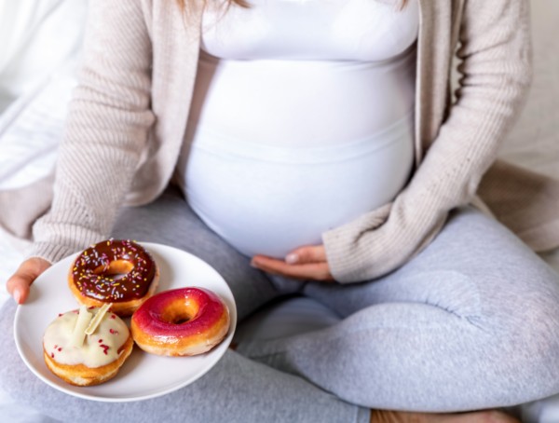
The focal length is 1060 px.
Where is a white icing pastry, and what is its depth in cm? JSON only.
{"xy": [91, 344], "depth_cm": 100.8}
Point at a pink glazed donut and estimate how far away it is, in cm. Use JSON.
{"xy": [181, 322], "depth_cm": 107.5}
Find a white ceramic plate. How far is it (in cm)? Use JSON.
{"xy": [139, 362], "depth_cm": 104.1}
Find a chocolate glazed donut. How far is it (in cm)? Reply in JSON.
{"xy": [114, 276], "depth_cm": 111.3}
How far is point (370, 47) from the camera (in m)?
1.237
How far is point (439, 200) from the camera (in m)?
1.310
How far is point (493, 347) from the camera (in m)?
1.180
